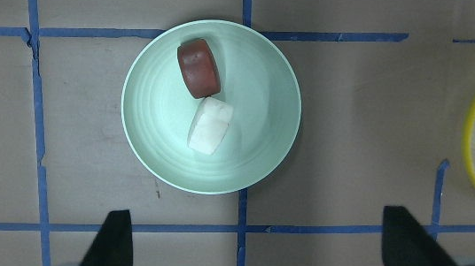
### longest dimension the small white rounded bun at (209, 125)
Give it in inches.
2.4 in

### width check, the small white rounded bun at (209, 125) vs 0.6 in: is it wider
yes

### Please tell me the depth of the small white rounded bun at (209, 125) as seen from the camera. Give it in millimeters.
433 mm

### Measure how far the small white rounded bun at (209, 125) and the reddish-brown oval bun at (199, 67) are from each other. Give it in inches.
2.5 in

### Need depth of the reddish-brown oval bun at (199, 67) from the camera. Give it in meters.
0.432 m

